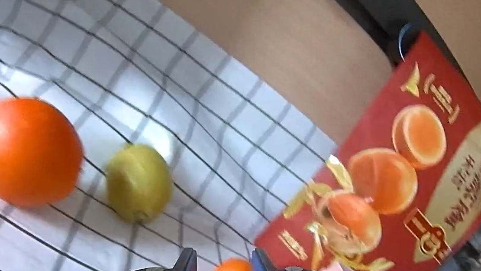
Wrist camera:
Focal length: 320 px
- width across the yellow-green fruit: 2.2 inches
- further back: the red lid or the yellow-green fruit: the red lid
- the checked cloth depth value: 11.1 inches
